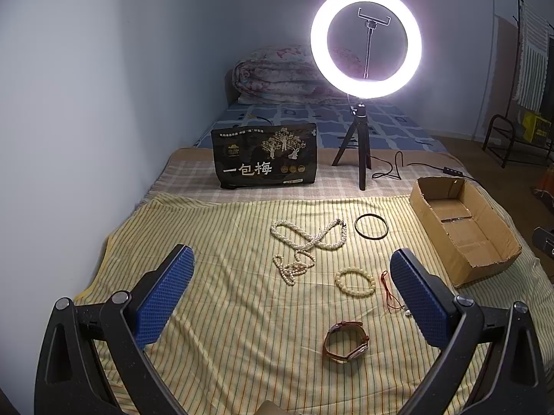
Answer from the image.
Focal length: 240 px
Input: right or left: where does the cardboard box @ (475, 244) have to go to get to the black snack bag @ (251, 156)?
Output: left
Input: Ignoring left and right, is the black snack bag @ (251, 156) up or down from the brown-strapped wristwatch in the picture?
Output: up
Input: In the photo, does the cardboard box @ (475, 244) lie right or left of the brown-strapped wristwatch?
Output: right
Input: The black snack bag @ (251, 156) stays put; to reach it, must the brown-strapped wristwatch move farther from the camera or closer to it?
Output: farther
